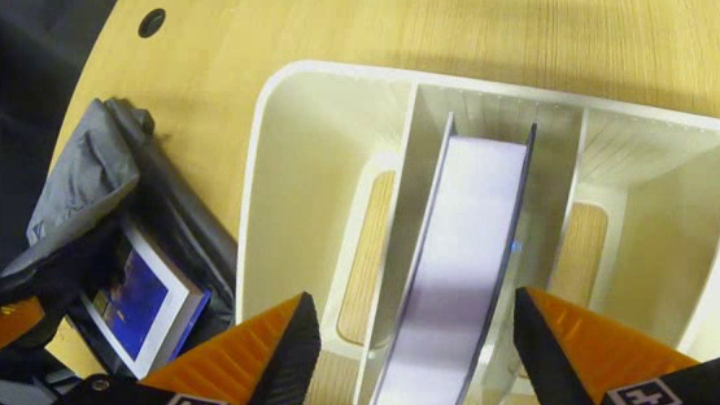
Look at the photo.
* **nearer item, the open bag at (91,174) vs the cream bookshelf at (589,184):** The cream bookshelf.
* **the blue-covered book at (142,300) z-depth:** 36.7 centimetres.
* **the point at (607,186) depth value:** 29.6 centimetres.
